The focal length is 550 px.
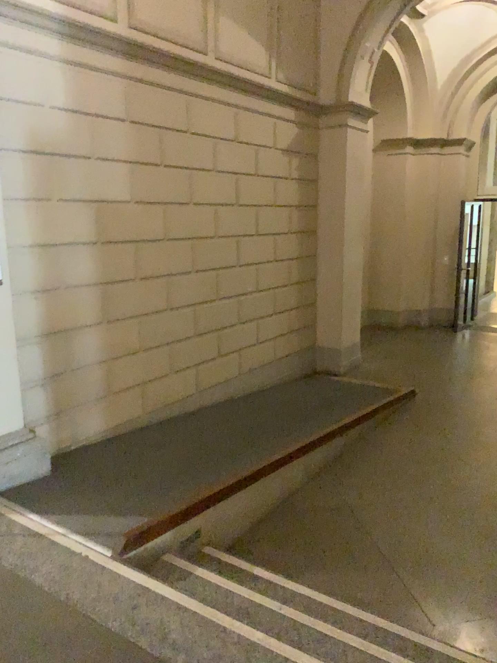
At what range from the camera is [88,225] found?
3754mm

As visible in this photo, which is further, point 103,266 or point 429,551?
point 103,266

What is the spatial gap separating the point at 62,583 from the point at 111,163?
2724 mm

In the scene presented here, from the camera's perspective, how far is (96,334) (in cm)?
391

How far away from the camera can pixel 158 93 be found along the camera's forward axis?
4.19 m

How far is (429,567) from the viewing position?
3.06m

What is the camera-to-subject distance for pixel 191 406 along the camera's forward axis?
4906mm

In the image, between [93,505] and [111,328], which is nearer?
[93,505]

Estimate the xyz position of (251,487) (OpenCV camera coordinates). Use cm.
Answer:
(1, 98, 343)

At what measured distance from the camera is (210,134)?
4.70m

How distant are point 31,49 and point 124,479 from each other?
262 centimetres

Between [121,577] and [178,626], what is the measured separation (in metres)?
0.41

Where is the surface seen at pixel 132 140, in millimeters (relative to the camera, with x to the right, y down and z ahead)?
(-855, -1380, 4023)

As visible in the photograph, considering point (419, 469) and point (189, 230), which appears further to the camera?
point (189, 230)

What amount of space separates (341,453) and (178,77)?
3.26 meters

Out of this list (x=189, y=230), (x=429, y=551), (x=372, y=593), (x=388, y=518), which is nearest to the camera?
(x=372, y=593)

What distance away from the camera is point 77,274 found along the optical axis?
3.72 meters

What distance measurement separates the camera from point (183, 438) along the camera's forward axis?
4195mm

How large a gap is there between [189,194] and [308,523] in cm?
272

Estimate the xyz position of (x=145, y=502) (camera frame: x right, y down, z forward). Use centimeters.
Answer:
(-57, 95, 304)

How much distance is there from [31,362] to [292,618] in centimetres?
213

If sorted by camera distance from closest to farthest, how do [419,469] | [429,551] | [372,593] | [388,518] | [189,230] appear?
[372,593]
[429,551]
[388,518]
[419,469]
[189,230]

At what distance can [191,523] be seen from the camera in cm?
293
